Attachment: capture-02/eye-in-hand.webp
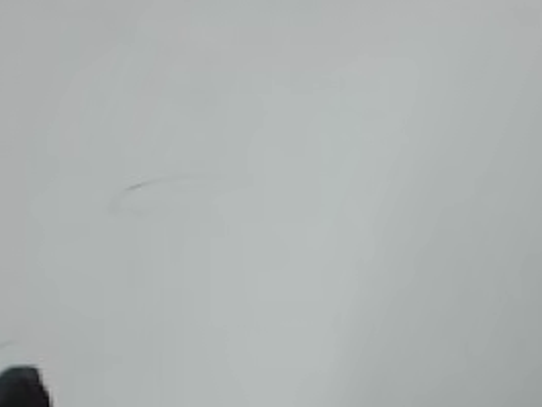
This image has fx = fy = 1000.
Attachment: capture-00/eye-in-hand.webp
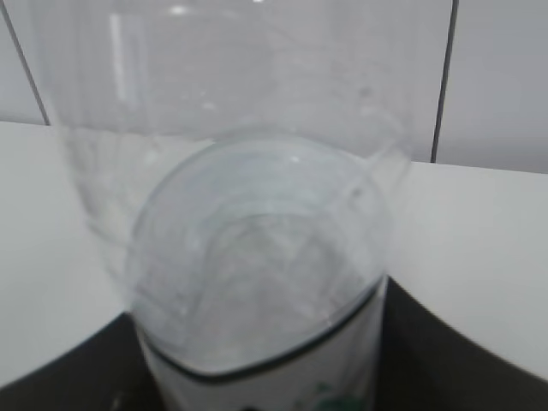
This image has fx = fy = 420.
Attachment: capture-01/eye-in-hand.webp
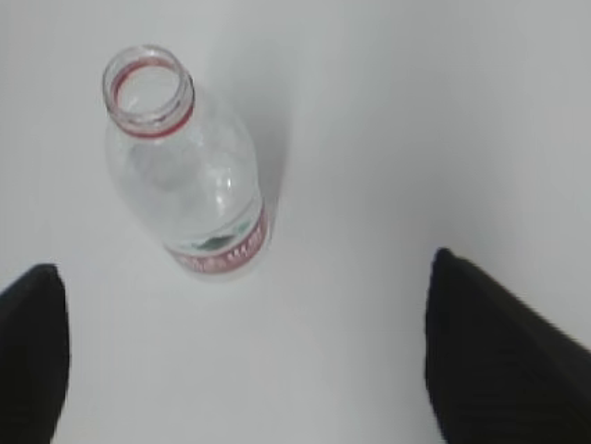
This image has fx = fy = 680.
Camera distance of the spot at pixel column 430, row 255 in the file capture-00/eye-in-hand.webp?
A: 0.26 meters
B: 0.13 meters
A
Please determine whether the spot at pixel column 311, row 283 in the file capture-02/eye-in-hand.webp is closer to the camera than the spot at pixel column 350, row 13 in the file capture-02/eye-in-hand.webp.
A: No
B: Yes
B
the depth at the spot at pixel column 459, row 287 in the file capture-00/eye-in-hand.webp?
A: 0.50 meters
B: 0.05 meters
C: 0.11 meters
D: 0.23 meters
D
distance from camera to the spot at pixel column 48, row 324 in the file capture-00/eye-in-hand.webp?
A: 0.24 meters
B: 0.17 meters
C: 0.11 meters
A
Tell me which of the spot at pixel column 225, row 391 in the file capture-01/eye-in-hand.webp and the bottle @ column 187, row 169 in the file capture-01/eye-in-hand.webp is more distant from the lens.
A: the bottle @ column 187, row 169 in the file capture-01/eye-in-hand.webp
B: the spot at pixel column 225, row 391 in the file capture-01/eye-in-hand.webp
B
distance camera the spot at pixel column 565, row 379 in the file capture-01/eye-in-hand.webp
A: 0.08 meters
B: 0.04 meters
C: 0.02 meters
A
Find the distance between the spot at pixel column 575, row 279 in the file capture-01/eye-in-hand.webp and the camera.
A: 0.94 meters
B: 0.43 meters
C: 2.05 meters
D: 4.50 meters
B
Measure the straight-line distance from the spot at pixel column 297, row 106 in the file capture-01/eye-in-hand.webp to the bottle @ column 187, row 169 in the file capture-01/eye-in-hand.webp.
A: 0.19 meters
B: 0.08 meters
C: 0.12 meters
A
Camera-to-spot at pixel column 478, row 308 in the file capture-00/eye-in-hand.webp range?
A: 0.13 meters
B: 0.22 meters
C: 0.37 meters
B
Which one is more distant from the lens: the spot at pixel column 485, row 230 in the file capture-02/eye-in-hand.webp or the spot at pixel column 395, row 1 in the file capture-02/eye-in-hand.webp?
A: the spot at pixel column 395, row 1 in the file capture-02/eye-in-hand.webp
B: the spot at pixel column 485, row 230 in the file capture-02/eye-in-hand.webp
A
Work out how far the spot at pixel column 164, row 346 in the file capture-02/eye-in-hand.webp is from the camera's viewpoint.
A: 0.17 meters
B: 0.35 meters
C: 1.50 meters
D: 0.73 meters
B
